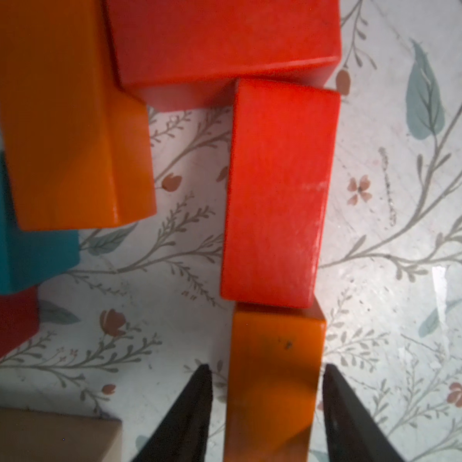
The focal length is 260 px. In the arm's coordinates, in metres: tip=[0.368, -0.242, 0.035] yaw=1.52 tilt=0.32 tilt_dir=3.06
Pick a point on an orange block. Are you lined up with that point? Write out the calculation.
Orange block: at (277, 335)
Spot straight below the gripper: (265, 376)
Error right in the image ≈ 0.003 m
Error up in the image ≈ 0.023 m
Image right, in the arm's axes = (cos(yaw), sin(yaw)) = (cos(1.52), sin(1.52)) = (0.051, 0.999)
Image up, in the arm's axes = (-sin(yaw), cos(yaw)) = (-0.999, 0.051)
Move = error right × image right + error up × image up = 0.003 × (0.051, 0.999) + 0.023 × (-0.999, 0.051) = (-0.023, 0.004) m
New position = tip + move = (0.368, -0.242) + (-0.023, 0.004) = (0.345, -0.238) m
Distance to move = √((-0.023)² + 0.004²) = 0.023 m
Lined up (within 0.02 m)? 0.023 ≥ 0.02, so no
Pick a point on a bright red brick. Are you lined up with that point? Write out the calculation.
Bright red brick: at (287, 116)
Spot straight below the gripper: (265, 376)
Error right in the image ≈ 0.006 m
Error up in the image ≈ 0.082 m
Image right, in the arm's axes = (cos(yaw), sin(yaw)) = (cos(1.52), sin(1.52)) = (0.051, 0.999)
Image up, in the arm's axes = (-sin(yaw), cos(yaw)) = (-0.999, 0.051)
Move = error right × image right + error up × image up = 0.006 × (0.051, 0.999) + 0.082 × (-0.999, 0.051) = (-0.082, 0.010) m
New position = tip + move = (0.368, -0.242) + (-0.082, 0.010) = (0.286, -0.232) m
Distance to move = √((-0.082)² + 0.010²) = 0.083 m
Lined up (within 0.02 m)? 0.083 ≥ 0.02, so no
